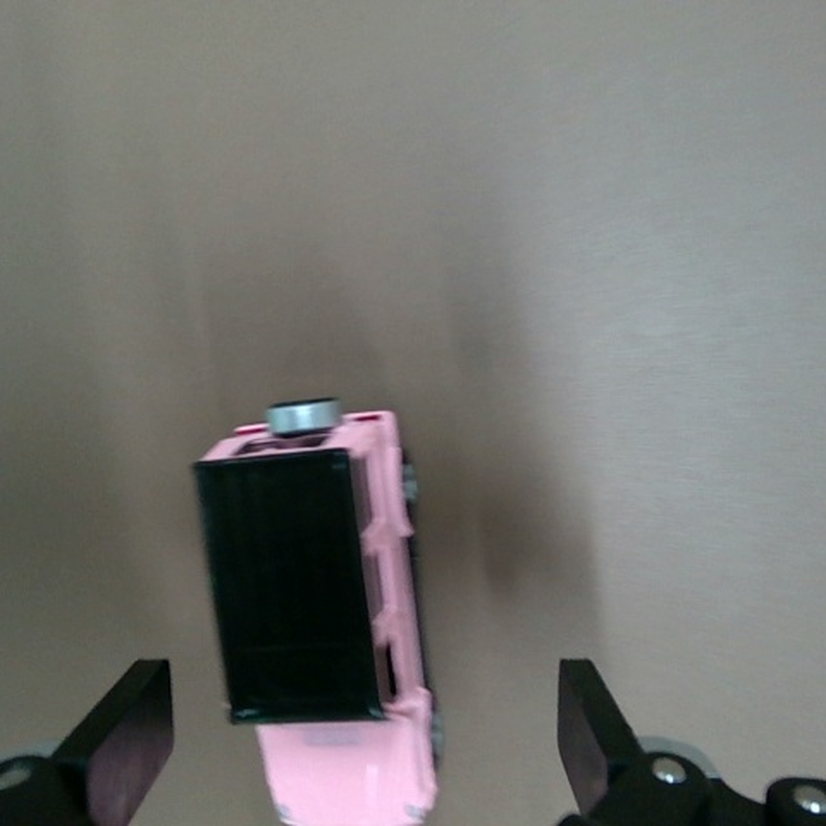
Measured sideways from the fingers, the position of the pink toy car seen at (x=308, y=491) is 1.4 cm to the left.
As shown by the wrist cam, the gripper reaches the pink toy car seen at (x=308, y=491) in aim by moving up.
Relative to the camera, the pink toy car seen at (x=308, y=491) sits at a depth of 16.2 cm.
